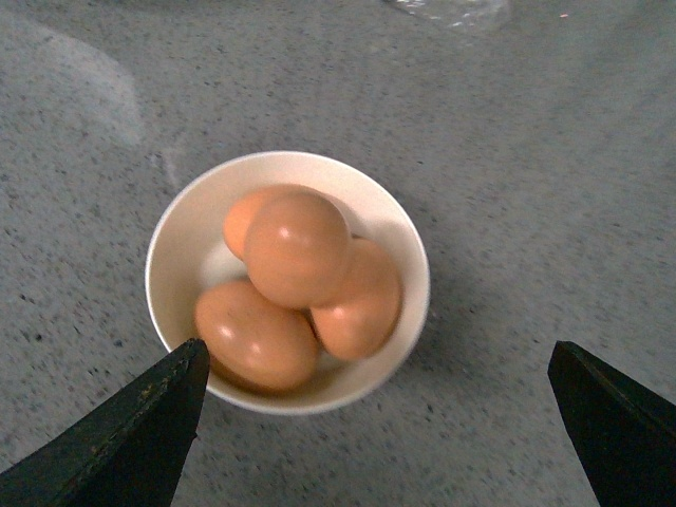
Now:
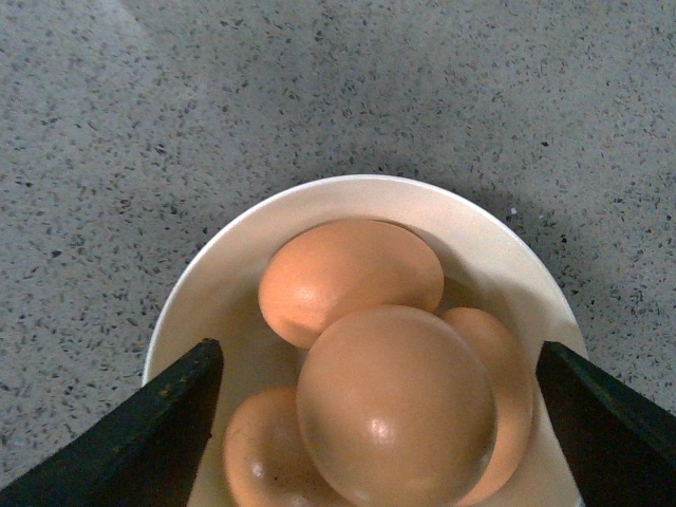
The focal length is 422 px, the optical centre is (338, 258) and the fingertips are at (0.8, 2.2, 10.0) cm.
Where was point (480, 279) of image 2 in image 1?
[367, 224]
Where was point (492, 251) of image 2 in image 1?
[370, 201]
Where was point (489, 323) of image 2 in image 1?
[370, 245]
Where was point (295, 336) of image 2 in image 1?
[240, 245]
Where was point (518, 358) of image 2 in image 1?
[388, 264]
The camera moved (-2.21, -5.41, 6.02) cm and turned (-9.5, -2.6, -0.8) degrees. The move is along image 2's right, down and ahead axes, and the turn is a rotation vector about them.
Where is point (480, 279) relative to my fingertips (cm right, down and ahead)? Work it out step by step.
Same point in image 1: (367, 224)
Lens distortion: small
With the camera's turn undone = (367, 224) rotated by (9.5, 2.6, 0.8) degrees = (388, 152)
Disparity in y = 152 - 279 = -127 px
Pixels from centre = 152 - 258 = -106 px
Depth = (focal length * move down - pixels from centre * move ahead) / disparity = (422 * (-5.41) - (-106) * 6.02) / (-127) = (-2283.02 - (-638.12)) / (-127) = -1644.9 / (-127) = 13.0 cm
Right of the camera = (x - centre x) * depth / focal length = (480 - 338) * 13.0 / 422 = 4.4 cm
Down from the camera = (y - centre y) * depth / focal length = (279 - 258) * 13.0 / 422 = 0.6 cm
From the fingertips = (right, down, depth) - fingertips = (4.4, 0.6, 13.0) - (0.8, 2.2, 10.0) = (3.6, -1.6, 3.0) cm
Between the fingers? no
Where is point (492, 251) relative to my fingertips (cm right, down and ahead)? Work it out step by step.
Same point in image 1: (370, 201)
Lens distortion: small
With the camera's turn undone = (370, 201) rotated by (9.5, 2.6, 0.8) degrees = (392, 128)
Disparity in y = 128 - 251 = -123 px
Pixels from centre = 128 - 258 = -130 px
Depth = (focal length * move down - pixels from centre * move ahead) / disparity = (422 * (-5.41) - (-130) * 6.02) / (-123) = (-2283.02 - (-782.6)) / (-123) = -1500.42 / (-123) = 12.2 cm
Right of the camera = (x - centre x) * depth / focal length = (492 - 338) * 12.2 / 422 = 4.5 cm
Down from the camera = (y - centre y) * depth / focal length = (251 - 258) * 12.2 / 422 = -0.2 cm
From the fingertips = (right, down, depth) - fingertips = (4.5, -0.2, 12.2) - (0.8, 2.2, 10.0) = (3.7, -2.4, 2.2) cm
Between the fingers? no
